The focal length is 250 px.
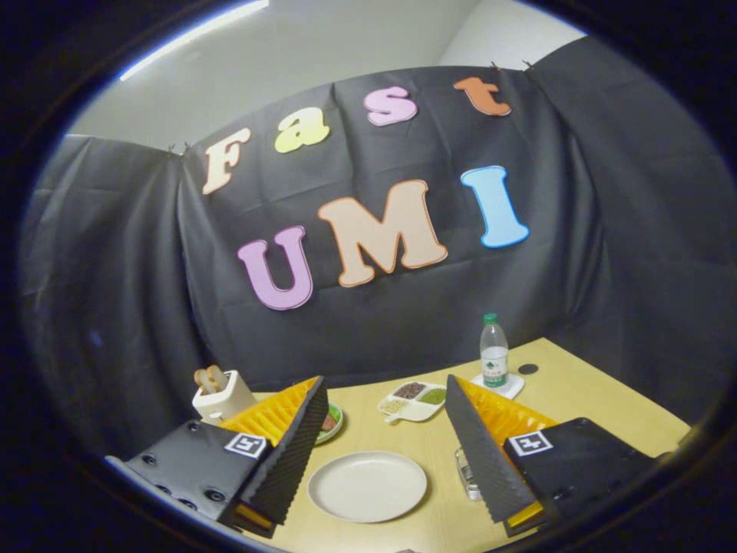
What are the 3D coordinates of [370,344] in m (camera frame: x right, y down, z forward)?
(0.004, 0.257, 0.805)

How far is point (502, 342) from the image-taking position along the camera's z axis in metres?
0.46

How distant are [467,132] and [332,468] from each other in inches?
43.68

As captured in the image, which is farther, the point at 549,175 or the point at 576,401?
the point at 549,175

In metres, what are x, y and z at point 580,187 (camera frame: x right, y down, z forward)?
(0.731, -0.377, 0.594)

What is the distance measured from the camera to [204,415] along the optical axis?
0.44m

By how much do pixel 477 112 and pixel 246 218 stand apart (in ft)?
3.14

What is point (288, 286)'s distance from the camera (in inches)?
33.03

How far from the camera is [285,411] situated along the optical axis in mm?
97

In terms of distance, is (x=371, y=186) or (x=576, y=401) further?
(x=371, y=186)

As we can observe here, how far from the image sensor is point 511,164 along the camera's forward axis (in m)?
0.66

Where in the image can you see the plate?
(366, 486)

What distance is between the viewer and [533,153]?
637 millimetres

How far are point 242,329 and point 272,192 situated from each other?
607 mm

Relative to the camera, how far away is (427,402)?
54.1 centimetres

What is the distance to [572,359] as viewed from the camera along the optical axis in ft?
1.57

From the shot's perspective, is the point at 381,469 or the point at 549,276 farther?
the point at 549,276

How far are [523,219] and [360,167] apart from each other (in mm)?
563
